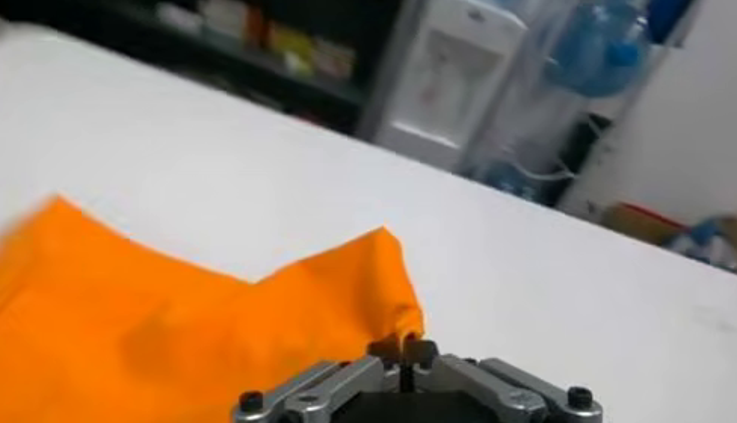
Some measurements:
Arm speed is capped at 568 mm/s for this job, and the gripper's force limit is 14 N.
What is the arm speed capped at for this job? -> 568 mm/s
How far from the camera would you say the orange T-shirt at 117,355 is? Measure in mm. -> about 279 mm
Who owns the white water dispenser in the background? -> I can't tell from the photo who owns it.
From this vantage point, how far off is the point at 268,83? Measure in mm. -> about 1807 mm
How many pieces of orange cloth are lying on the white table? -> There appears to be one piece of orange cloth.
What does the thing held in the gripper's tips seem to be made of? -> It seems to be made of soft fabric.
